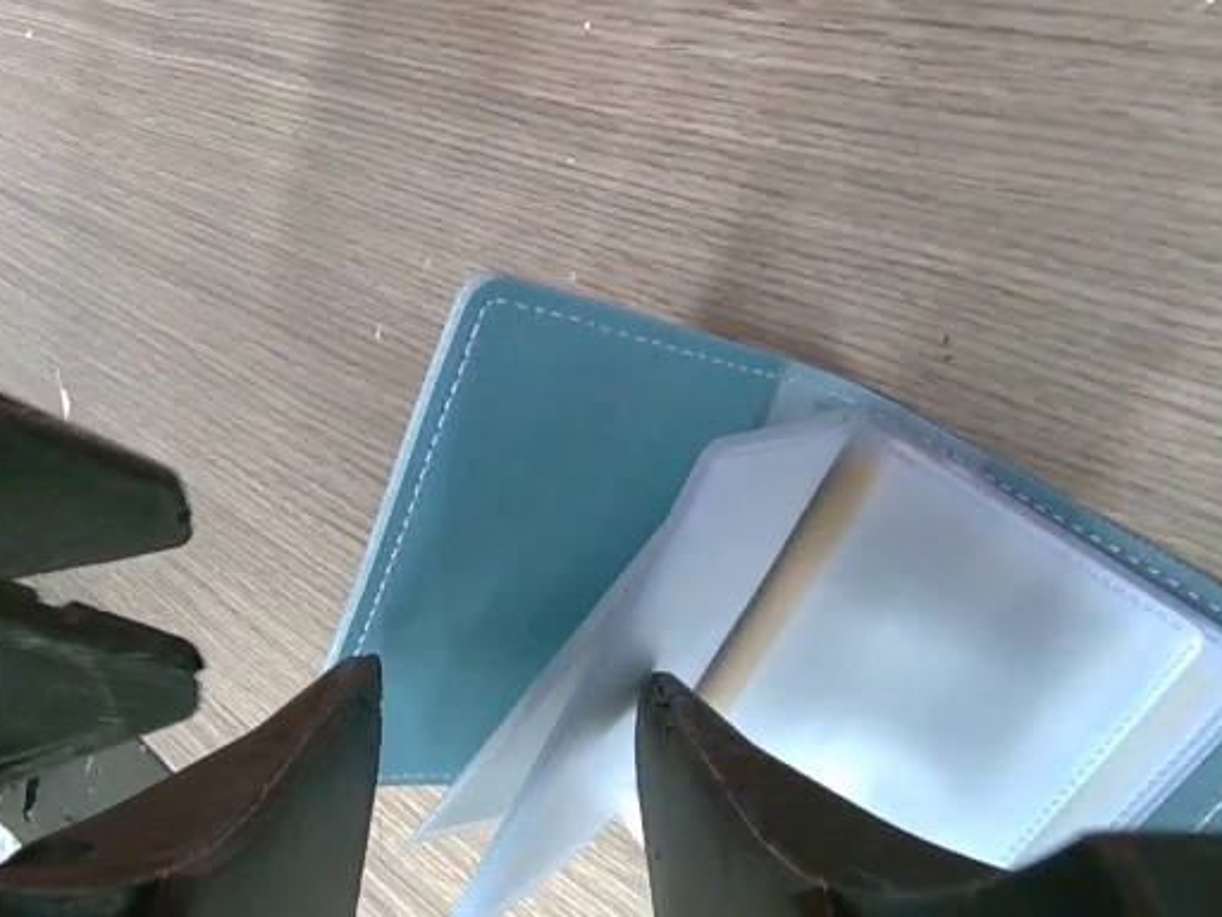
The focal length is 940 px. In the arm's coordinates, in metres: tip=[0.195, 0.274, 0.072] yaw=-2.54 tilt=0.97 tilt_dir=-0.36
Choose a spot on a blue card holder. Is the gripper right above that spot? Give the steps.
Blue card holder: at (569, 411)
Where the gripper would land: (683, 633)
Offset right in the image ≈ 0.011 m (measured parallel to the ground, though from here the point appears left of the landing spot)
Offset up in the image ≈ 0.044 m
Image right, in the arm's axes = (cos(yaw), sin(yaw)) = (cos(-2.54), sin(-2.54)) = (-0.824, -0.566)
Image up, in the arm's axes = (-sin(yaw), cos(yaw)) = (0.566, -0.824)
Move = offset right × image right + offset up × image up = 0.011 × (-0.824, -0.566) + 0.044 × (0.566, -0.824) = (0.016, -0.042) m
Goal = tip + move = (0.195, 0.274) + (0.016, -0.042) = (0.211, 0.232) m
Length of the move = √(0.016² + (-0.042)²) = 0.045 m
Lined up (within 0.02 m)? 0.045 ≥ 0.02, so no
